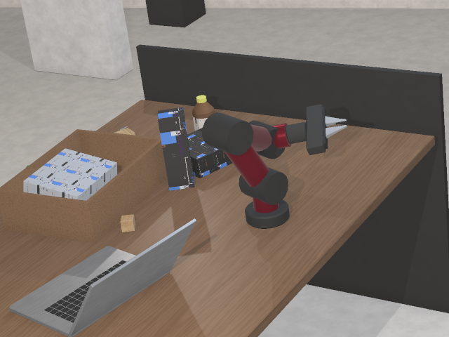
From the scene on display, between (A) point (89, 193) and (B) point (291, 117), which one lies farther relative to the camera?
(B) point (291, 117)

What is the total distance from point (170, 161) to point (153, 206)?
0.138 metres

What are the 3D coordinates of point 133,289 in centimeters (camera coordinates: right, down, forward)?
(-21.6, 28.8, 286.5)

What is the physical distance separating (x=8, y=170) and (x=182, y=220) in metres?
2.132

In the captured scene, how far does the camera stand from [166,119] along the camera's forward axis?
329.3cm

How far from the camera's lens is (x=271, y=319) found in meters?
2.775

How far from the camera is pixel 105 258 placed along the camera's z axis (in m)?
3.061

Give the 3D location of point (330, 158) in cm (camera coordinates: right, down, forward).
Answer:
(30.4, -2.9, 344.4)

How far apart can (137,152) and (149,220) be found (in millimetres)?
300

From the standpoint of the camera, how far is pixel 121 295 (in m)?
2.826

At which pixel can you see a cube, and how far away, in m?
[128,223], 3.189 m

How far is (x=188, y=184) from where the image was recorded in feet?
11.096

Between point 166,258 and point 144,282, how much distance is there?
8.0 centimetres

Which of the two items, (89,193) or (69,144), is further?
(69,144)

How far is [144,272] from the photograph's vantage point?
2.822m

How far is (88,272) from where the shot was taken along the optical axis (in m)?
3.007

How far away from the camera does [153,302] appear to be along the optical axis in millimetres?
2864

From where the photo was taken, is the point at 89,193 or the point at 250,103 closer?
the point at 89,193
